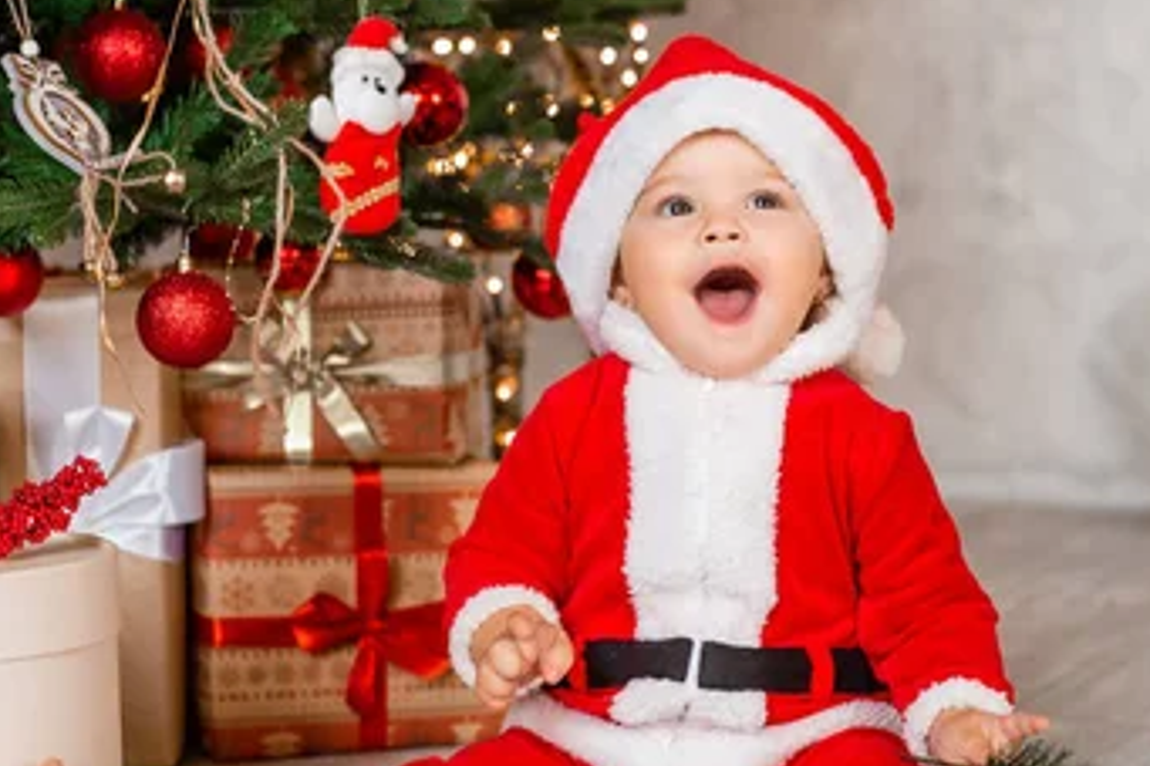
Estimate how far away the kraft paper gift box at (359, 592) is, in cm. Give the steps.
Edge pixels: (195, 719), (490, 719)
Physical size ≈ 26.0 cm
Size in the image = 490 − 195 = 295 px
Focal length ≈ 2340 px
Distance = focal length × physical size ÷ size in the image = 2340 × 26.0 ÷ 295 = 206.2 cm
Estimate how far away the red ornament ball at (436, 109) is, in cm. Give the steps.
Edge pixels: (435, 61), (435, 146)
Physical size ≈ 7.2 cm
Size in the image = 146 − 61 = 85 px
Distance = focal length × physical size ÷ size in the image = 2340 × 7.2 ÷ 85 = 198.2 cm
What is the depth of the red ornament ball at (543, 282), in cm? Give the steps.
Edge pixels: (523, 252), (553, 320)
Physical size ≈ 7.6 cm
Size in the image = √((553 − 523)² + (320 − 252)²) = 74 px
Distance = focal length × physical size ÷ size in the image = 2340 × 7.6 ÷ 74 = 240.3 cm
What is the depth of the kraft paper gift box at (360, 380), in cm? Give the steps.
Edge pixels: (183, 376), (486, 376)
Physical size ≈ 27.1 cm
Size in the image = 486 − 183 = 303 px
Distance = focal length × physical size ÷ size in the image = 2340 × 27.1 ÷ 303 = 209.3 cm
